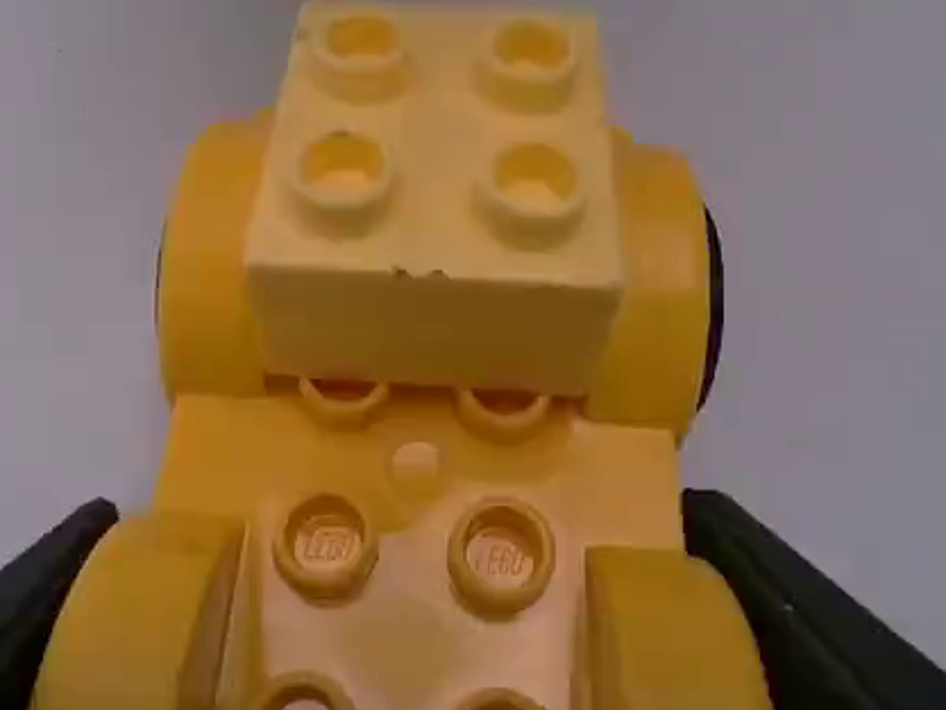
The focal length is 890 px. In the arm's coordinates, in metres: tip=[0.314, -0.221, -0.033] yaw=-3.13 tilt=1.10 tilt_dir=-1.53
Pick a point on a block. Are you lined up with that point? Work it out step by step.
Block: at (434, 327)
Going straight down, the gripper lands at: (402, 545)
Error right in the image ≈ 0.004 m
Error up in the image ≈ 0.010 m
Image right, in the arm's axes = (cos(yaw), sin(yaw)) = (cos(-3.13), sin(-3.13)) = (-1.000, -0.012)
Image up, in the arm's axes = (-sin(yaw), cos(yaw)) = (0.012, -1.000)
Move = error right × image right + error up × image up = 0.004 × (-1.000, -0.012) + 0.010 × (0.012, -1.000) = (-0.004, -0.010) m
New position = tip + move = (0.314, -0.221) + (-0.004, -0.010) = (0.310, -0.231) m
Distance to move = √((-0.004)² + (-0.010)²) = 0.011 m
Lined up (within 0.02 m)? 0.011 < 0.02, so yes
